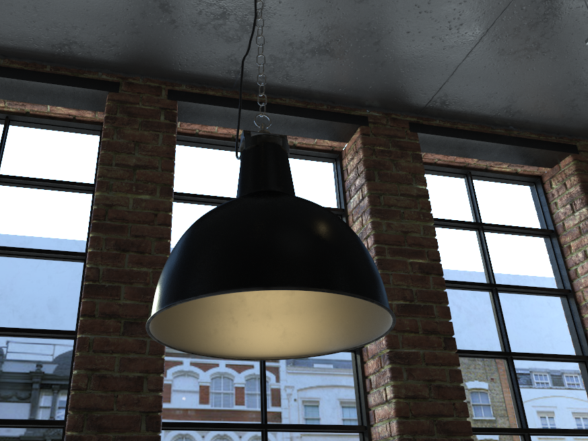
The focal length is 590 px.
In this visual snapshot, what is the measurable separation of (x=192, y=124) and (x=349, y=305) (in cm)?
166

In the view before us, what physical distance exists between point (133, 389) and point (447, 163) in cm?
208

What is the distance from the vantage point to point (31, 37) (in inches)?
94.9

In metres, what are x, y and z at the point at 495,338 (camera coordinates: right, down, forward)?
(0.97, 0.57, 2.98)

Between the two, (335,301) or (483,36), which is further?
(483,36)

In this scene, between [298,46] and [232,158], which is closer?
[298,46]

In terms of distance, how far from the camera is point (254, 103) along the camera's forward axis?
2.80 meters

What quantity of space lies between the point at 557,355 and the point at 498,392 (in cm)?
38

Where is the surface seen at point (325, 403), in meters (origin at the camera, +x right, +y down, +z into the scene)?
(0.13, 0.78, 2.57)

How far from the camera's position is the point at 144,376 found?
83.4 inches

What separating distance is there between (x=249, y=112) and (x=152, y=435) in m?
1.49

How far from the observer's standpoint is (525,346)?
301 centimetres

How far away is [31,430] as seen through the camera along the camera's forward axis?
2.17 meters

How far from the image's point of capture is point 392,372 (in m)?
2.42

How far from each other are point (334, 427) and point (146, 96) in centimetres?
165

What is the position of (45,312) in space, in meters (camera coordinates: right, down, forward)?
(-1.01, 0.38, 2.37)

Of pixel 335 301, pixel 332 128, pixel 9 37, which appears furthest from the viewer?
pixel 332 128

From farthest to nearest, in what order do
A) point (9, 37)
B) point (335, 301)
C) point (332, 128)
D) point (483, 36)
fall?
1. point (332, 128)
2. point (483, 36)
3. point (9, 37)
4. point (335, 301)

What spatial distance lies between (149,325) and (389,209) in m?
1.73

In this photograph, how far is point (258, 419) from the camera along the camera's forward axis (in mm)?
2456

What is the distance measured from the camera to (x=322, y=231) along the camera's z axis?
117 centimetres

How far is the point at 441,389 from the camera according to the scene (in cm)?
245
